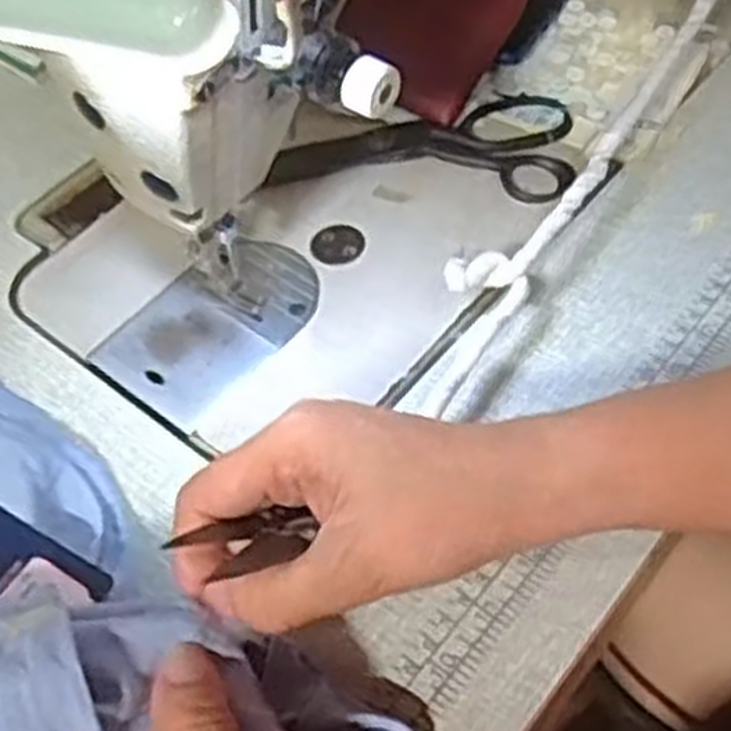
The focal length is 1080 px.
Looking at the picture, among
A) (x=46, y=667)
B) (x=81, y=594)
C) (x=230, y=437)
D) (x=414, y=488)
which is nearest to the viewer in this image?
(x=46, y=667)

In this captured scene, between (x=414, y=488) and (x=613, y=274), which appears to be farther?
(x=613, y=274)

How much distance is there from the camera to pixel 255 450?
13.00 inches

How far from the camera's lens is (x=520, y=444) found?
1.119 ft

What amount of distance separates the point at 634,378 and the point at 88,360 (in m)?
0.227

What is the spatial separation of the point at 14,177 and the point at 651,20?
0.339 m

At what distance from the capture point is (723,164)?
1.652ft

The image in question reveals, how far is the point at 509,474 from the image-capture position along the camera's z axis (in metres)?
0.332

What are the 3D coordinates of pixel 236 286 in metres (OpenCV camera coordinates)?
(-0.056, -0.035, 0.471)

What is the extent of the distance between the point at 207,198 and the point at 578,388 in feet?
0.541

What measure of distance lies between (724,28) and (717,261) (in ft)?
0.566

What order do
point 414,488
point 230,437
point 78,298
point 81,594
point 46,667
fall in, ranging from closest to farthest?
point 46,667 < point 414,488 < point 81,594 < point 230,437 < point 78,298

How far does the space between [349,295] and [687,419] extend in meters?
0.171

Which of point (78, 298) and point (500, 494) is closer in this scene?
point (500, 494)

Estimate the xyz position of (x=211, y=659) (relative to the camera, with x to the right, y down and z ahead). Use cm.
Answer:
(-4.5, 8.5, 32.3)

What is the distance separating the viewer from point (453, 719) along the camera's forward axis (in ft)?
1.188

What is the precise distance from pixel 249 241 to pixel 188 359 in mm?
66

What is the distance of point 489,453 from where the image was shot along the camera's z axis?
337mm

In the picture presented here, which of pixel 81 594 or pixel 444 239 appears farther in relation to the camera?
pixel 444 239

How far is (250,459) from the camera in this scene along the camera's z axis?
33.0 cm

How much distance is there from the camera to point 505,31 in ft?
1.751

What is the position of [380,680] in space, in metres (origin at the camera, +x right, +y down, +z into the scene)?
(0.005, 0.104, 0.369)

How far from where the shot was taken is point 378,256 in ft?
1.595
